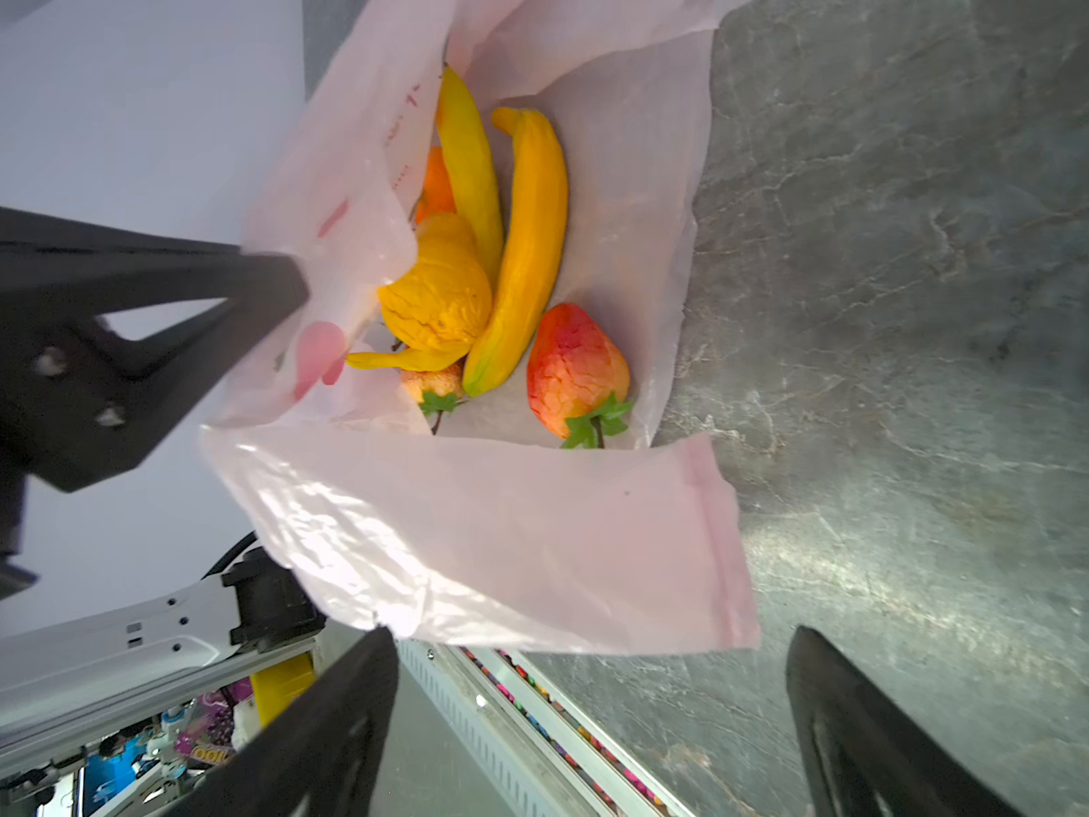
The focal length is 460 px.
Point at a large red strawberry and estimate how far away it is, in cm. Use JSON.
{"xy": [577, 368], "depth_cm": 22.7}
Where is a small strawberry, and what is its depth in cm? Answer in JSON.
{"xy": [433, 387], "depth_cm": 33.1}
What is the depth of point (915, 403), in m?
0.165
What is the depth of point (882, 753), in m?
0.066
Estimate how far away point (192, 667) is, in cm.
37.0
